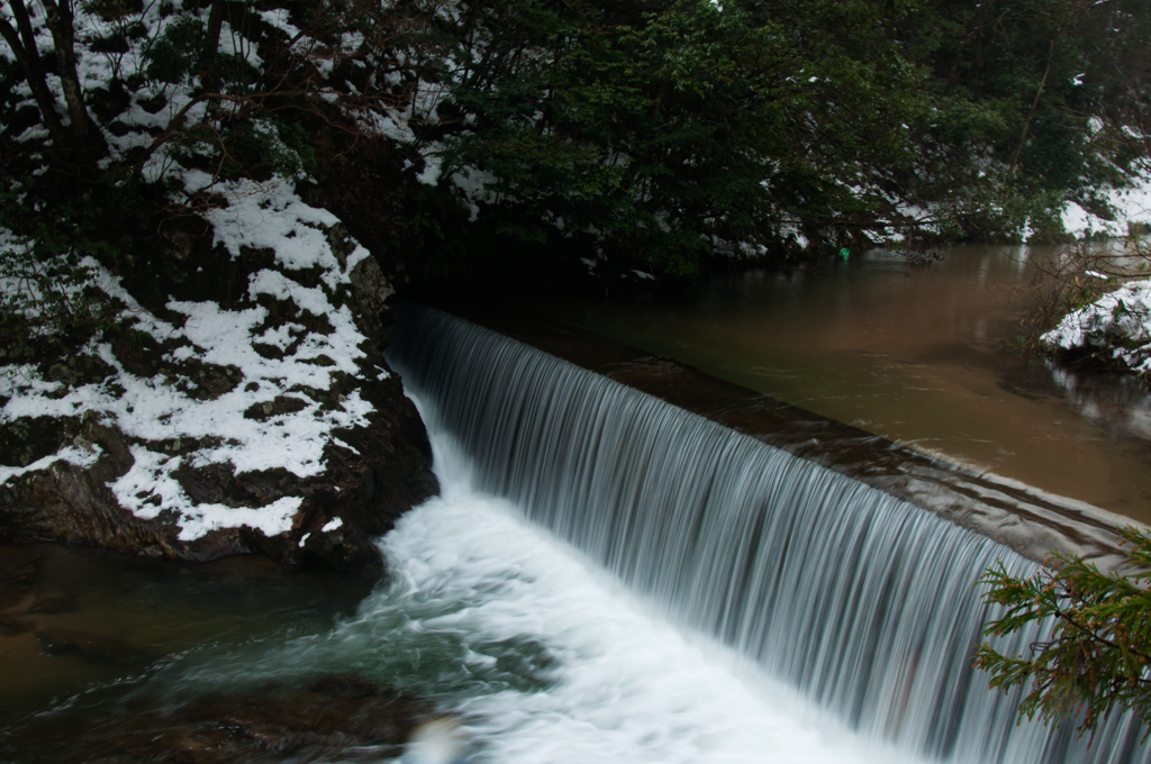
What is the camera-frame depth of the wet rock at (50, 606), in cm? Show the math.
Edge pixels: (30, 607), (75, 603)
Actual size parallel to the image plane ≈ 36.0 cm
Size in the image = √((75 - 30)² + (607 - 603)²) = 45 px
Focal length ≈ 760 px
Distance = focal length × actual size / size in the image = 760 × 36.0 / 45 = 608.0 cm
